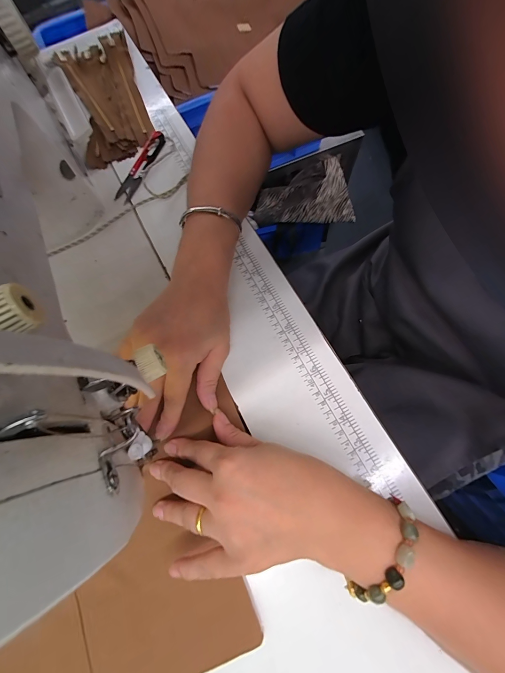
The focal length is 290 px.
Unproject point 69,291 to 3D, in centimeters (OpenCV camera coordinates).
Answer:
(-20.3, -5.0, 32.0)

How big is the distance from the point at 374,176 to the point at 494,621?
3.580 feet

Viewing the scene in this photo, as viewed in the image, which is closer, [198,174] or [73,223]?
[198,174]

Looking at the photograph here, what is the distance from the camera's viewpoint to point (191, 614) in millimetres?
237

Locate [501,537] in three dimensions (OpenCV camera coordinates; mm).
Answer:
(521, 421, 605)

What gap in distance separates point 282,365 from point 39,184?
286mm

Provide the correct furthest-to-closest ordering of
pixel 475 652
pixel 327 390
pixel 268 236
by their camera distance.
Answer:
pixel 268 236
pixel 327 390
pixel 475 652

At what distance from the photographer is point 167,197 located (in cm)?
34.7

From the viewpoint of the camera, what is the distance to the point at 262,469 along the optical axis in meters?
0.204

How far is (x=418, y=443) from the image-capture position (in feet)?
1.101

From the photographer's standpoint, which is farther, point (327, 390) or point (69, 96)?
point (69, 96)

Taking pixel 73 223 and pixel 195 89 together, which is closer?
pixel 73 223

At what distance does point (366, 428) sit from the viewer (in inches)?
10.47

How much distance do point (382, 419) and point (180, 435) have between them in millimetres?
243

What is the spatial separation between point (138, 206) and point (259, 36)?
536mm

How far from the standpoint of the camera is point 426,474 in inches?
12.66

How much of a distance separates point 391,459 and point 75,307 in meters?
0.353

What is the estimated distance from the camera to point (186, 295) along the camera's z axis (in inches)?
9.77

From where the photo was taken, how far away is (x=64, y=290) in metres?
0.319

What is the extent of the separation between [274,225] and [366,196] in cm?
42.4

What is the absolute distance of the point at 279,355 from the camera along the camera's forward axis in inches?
11.47

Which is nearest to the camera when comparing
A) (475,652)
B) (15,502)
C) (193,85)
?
(15,502)

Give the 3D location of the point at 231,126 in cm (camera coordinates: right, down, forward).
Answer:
(-2.1, -20.6, 28.3)
